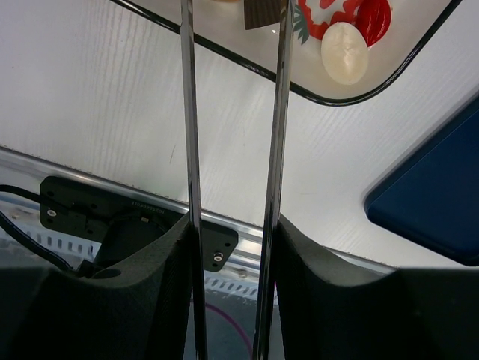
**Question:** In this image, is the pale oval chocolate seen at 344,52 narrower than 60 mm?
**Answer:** yes

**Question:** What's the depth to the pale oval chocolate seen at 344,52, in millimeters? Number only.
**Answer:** 184

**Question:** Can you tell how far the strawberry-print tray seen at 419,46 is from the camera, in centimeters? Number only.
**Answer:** 18.3

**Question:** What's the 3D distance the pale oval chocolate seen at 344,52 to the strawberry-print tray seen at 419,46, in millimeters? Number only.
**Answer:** 47

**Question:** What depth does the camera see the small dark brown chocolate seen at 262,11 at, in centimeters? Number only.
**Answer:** 17.3

